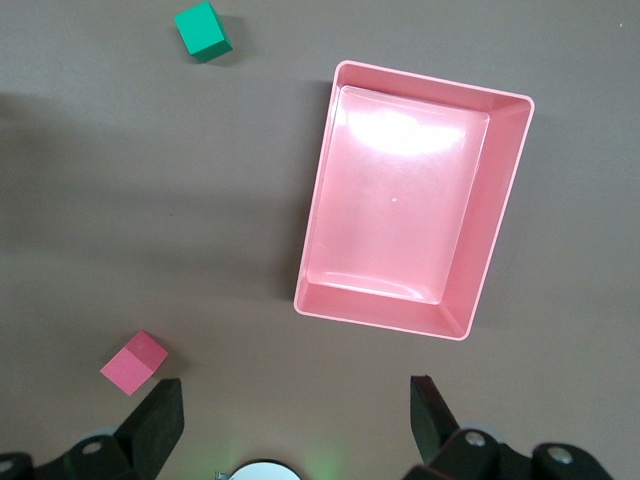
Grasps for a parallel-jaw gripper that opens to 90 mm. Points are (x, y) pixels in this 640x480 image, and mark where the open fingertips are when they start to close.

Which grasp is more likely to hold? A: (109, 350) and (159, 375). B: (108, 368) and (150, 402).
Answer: A

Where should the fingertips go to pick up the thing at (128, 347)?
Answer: [[116, 346], [155, 377]]

